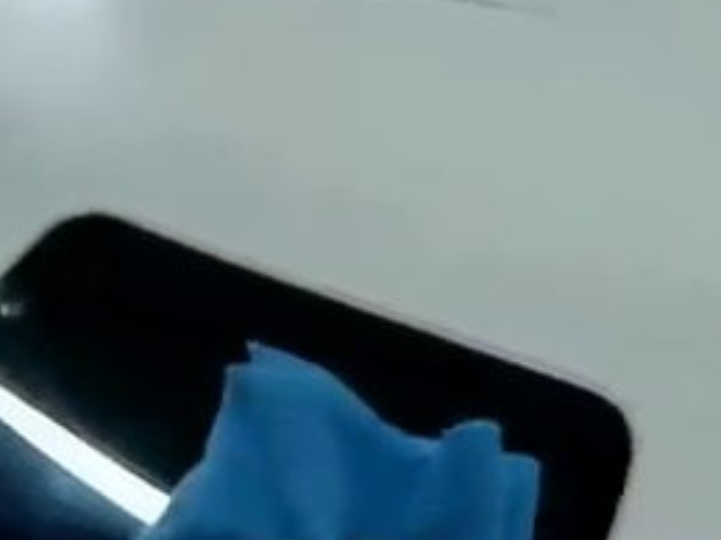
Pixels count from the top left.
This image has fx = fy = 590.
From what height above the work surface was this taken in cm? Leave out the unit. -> 14.2
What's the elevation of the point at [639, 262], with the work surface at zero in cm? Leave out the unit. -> 0.0
